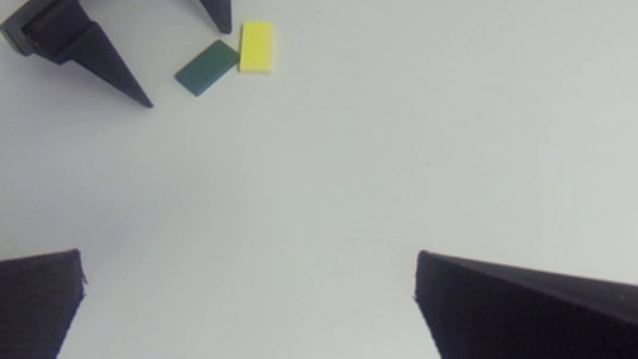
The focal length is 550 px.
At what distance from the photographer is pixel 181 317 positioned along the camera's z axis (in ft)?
0.946

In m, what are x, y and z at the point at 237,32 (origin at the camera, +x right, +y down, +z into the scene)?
(-0.056, -0.103, 0.371)

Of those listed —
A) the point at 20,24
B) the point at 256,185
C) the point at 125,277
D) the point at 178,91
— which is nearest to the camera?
the point at 20,24

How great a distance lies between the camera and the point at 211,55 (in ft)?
1.172

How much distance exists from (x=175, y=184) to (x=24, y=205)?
98 millimetres

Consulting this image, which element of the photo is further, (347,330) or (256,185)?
(256,185)

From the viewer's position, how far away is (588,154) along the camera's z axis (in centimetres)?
35.8

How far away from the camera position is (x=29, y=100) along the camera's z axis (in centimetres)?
33.4

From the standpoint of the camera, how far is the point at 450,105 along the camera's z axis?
363 millimetres

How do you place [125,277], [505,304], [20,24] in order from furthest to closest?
1. [125,277]
2. [20,24]
3. [505,304]

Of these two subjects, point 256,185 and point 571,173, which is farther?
point 571,173

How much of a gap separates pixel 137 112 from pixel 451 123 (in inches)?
8.11

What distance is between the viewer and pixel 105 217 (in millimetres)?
307

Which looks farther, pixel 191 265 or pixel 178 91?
pixel 178 91

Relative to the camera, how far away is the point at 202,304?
29.3 cm

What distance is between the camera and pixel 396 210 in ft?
1.074

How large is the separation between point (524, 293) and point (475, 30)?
35.2 cm

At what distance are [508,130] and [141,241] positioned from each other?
0.248m

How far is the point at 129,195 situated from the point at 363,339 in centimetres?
16.0

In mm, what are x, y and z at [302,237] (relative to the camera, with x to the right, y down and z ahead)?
(-9, 34, 315)

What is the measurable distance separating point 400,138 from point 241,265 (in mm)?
128

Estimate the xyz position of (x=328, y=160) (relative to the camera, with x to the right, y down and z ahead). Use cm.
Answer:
(0.6, -1.2, 33.7)

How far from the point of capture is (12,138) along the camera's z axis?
321 mm
